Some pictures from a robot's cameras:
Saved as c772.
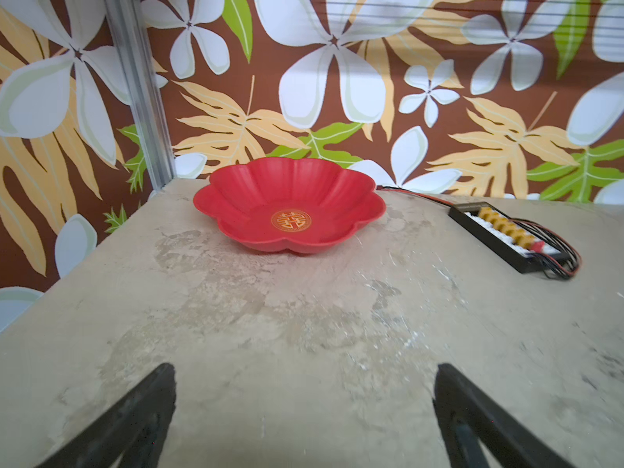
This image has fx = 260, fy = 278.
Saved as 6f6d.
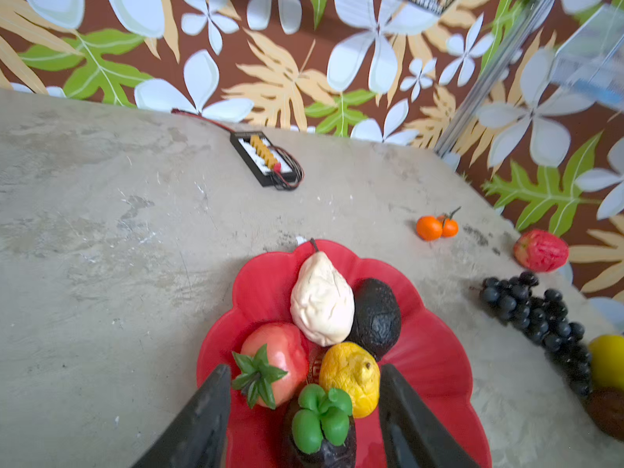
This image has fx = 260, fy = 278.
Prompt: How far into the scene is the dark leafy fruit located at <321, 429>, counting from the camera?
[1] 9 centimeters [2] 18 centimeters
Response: [2]

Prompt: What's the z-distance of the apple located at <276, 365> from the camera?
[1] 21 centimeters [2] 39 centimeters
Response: [1]

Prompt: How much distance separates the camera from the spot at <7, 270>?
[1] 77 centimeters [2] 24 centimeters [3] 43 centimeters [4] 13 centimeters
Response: [2]

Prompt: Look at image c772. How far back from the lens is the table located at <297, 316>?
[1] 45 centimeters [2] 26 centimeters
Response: [2]

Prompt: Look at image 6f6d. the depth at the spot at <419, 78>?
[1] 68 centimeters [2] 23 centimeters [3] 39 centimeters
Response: [1]

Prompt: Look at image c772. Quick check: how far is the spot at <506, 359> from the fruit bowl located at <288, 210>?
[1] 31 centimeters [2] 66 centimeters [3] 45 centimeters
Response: [1]

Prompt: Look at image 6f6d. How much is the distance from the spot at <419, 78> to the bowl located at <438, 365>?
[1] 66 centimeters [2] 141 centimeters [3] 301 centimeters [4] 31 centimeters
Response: [1]

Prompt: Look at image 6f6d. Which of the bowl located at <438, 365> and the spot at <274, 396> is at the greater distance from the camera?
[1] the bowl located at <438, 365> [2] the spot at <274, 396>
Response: [1]

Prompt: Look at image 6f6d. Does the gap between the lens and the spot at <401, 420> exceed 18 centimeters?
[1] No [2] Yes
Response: [1]

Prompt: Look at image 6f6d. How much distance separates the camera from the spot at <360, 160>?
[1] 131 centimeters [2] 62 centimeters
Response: [2]

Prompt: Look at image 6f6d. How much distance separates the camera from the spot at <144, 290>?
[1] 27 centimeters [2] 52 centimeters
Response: [1]

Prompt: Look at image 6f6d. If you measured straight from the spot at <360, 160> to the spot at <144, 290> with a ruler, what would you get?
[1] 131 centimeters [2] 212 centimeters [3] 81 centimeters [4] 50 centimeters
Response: [4]

